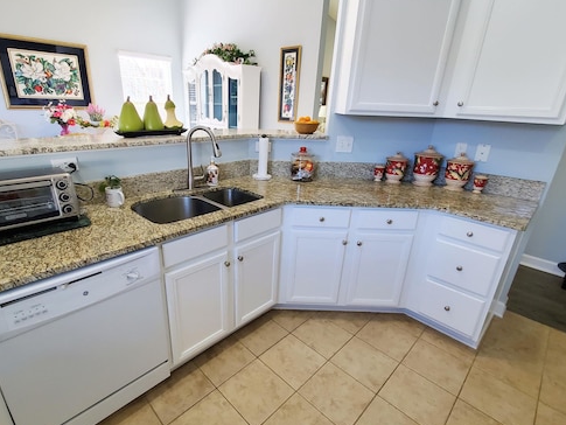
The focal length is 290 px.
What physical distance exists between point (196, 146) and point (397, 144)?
1.49 m

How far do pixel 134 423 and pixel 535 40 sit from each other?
2812 millimetres

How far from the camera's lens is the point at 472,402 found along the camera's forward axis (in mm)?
1579

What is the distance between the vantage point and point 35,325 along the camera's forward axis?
0.93m

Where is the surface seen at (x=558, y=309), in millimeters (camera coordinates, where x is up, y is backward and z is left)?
(-747, -2403, -2076)

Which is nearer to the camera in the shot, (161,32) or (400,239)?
(400,239)

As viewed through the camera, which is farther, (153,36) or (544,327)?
(153,36)

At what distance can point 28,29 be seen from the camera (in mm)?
3539

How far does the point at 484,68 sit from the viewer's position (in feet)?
6.00

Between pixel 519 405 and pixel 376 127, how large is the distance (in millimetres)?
1830

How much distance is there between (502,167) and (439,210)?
0.68 m

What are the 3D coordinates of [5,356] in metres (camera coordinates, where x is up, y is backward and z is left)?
(-0.48, -0.89, 0.93)

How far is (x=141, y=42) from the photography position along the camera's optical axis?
4585 mm

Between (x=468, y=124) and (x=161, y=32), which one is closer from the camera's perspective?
(x=468, y=124)

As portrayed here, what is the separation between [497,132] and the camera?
210cm

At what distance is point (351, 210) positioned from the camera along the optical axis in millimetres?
1850

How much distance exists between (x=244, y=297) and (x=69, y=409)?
0.95 meters

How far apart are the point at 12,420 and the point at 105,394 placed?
0.32 m

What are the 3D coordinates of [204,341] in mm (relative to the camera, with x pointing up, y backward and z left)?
(-727, -1595, 448)

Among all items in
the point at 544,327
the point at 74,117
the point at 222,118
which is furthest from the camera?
the point at 222,118

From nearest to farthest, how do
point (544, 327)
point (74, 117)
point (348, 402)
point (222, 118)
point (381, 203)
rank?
point (348, 402)
point (381, 203)
point (544, 327)
point (74, 117)
point (222, 118)

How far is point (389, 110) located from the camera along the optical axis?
1974 mm

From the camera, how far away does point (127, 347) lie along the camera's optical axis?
123 cm
